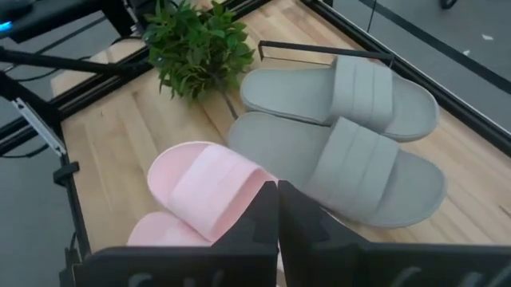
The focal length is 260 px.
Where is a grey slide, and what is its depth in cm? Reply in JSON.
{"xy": [345, 164], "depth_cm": 27.1}
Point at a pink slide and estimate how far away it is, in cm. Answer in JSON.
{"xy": [204, 182], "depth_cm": 28.2}
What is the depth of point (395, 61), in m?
0.546
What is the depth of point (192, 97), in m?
0.580
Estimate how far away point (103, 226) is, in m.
0.518
